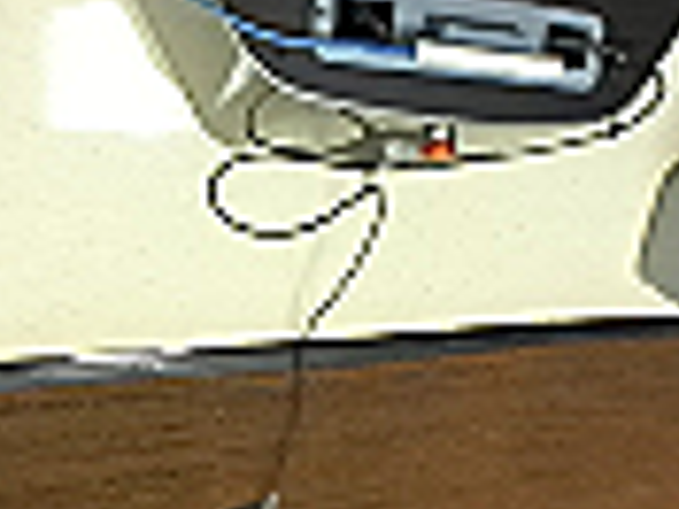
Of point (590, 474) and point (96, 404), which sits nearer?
point (96, 404)

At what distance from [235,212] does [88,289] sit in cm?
18.8

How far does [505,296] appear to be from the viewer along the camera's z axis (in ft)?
3.37

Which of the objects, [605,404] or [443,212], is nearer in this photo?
[443,212]

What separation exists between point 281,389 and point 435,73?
0.59 m

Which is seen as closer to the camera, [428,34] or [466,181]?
[428,34]

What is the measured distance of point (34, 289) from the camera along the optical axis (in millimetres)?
801

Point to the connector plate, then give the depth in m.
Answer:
(466, 42), 0.428 m

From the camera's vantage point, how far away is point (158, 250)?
0.83 meters

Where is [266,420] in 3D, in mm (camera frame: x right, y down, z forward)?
(-97, 222, 952)

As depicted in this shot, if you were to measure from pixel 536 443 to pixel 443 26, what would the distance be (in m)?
0.89

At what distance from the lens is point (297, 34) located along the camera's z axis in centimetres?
41.9

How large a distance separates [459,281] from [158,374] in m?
0.42

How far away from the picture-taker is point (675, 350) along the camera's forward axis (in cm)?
118.3

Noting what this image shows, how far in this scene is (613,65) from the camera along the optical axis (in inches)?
20.02

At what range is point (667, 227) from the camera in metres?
1.04

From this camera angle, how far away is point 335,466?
1.03 meters

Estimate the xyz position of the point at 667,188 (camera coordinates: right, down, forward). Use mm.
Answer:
(499, -100, 1042)
